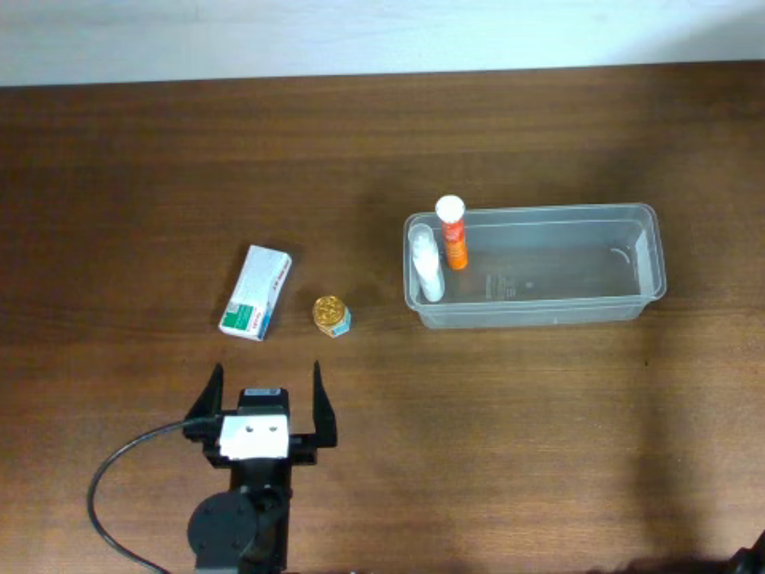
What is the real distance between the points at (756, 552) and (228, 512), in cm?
50.5
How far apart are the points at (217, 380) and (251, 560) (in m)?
0.205
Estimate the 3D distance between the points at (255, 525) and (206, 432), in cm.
13.6
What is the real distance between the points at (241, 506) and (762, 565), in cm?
48.1
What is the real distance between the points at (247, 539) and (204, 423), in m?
0.152
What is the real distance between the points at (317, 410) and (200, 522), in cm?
15.7
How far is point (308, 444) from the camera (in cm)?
70.1
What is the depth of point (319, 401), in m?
0.729
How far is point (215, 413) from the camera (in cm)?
74.9
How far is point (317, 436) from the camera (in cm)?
73.6
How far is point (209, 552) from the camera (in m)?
0.585
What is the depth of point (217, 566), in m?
0.579
